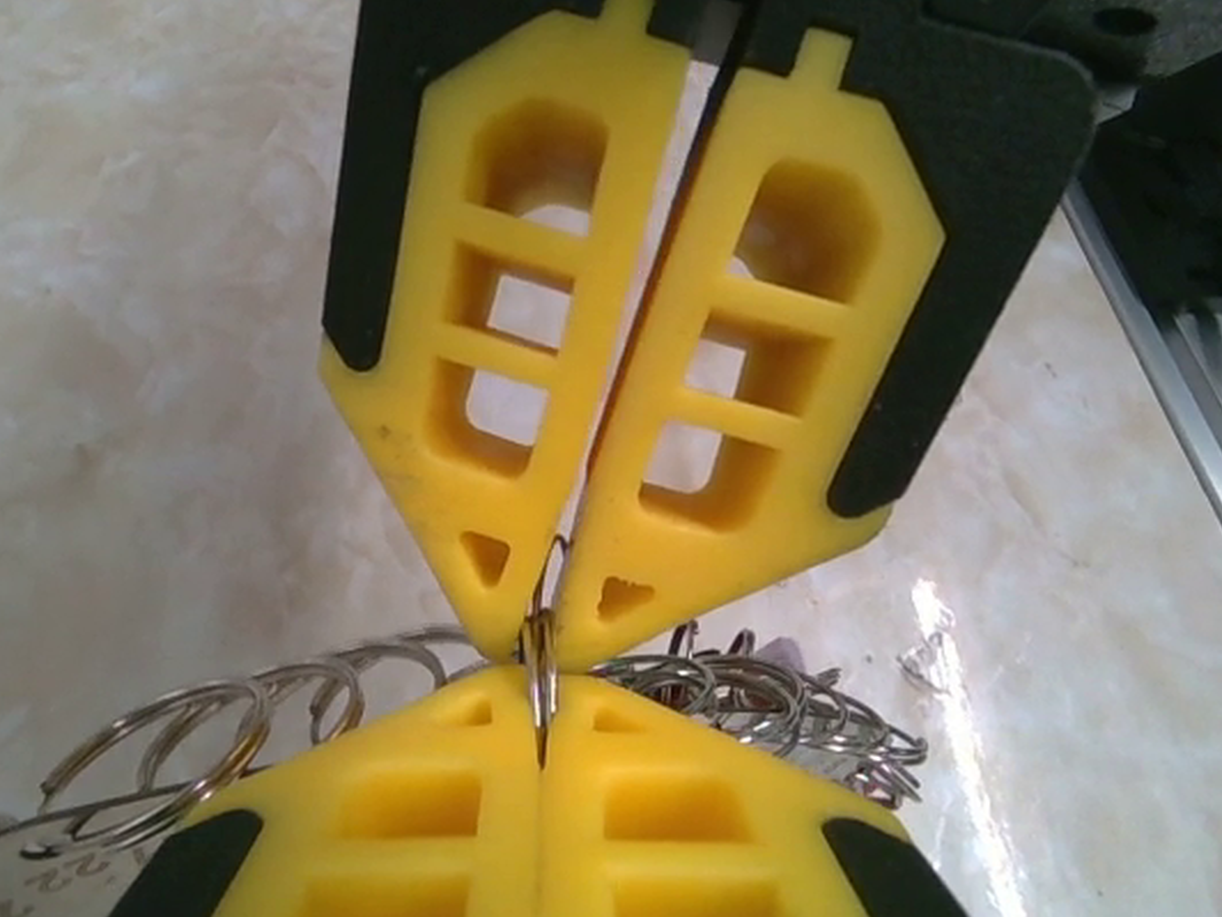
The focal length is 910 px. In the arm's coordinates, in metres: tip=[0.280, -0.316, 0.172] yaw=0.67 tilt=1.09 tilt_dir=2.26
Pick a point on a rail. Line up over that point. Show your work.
Rail: pixel (1195, 407)
Spot straight below the gripper: (556, 913)
Error right in the image ≈ 0.214 m
Error up in the image ≈ 0.147 m
Image right, in the arm's axes = (cos(yaw), sin(yaw)) = (cos(0.67), sin(0.67)) = (0.784, 0.621)
Image up, in the arm's axes = (-sin(yaw), cos(yaw)) = (-0.621, 0.784)
Move = error right × image right + error up × image up = 0.214 × (0.784, 0.621) + 0.147 × (-0.621, 0.784) = (0.076, 0.248) m
New position = tip + move = (0.280, -0.316) + (0.076, 0.248) = (0.356, -0.068) m
Distance to move = √(0.076² + 0.248²) = 0.259 m
Lined up before moving (within 0.02 m)? 0.259 ≥ 0.02, so no
